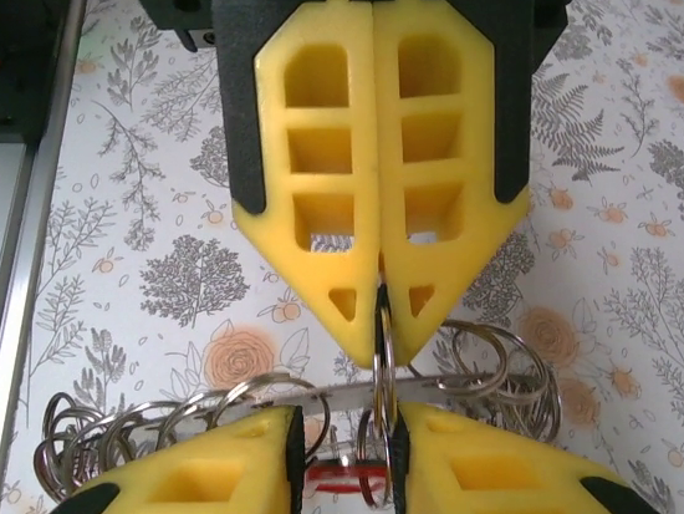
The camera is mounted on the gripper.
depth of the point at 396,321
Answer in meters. 0.087 m.
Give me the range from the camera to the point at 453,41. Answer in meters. 0.078 m.
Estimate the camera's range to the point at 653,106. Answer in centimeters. 44.2 cm.
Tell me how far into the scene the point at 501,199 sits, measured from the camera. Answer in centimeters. 8.3 cm.
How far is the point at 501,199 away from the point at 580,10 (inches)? 21.0 in.
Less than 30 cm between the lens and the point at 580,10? No.
